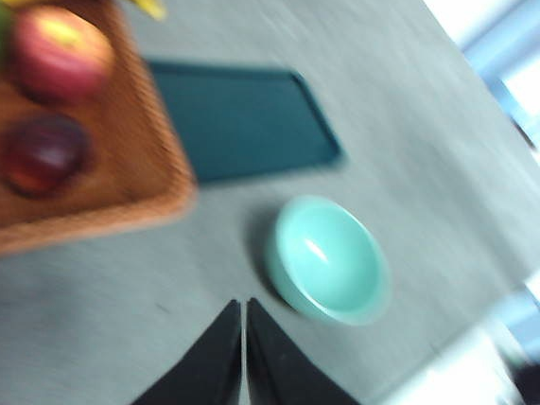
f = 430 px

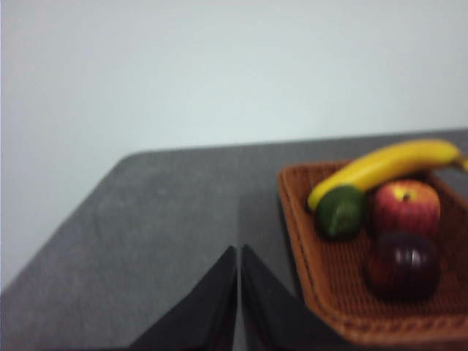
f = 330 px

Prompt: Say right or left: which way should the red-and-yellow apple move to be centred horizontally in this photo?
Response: left

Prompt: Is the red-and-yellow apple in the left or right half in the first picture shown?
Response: left

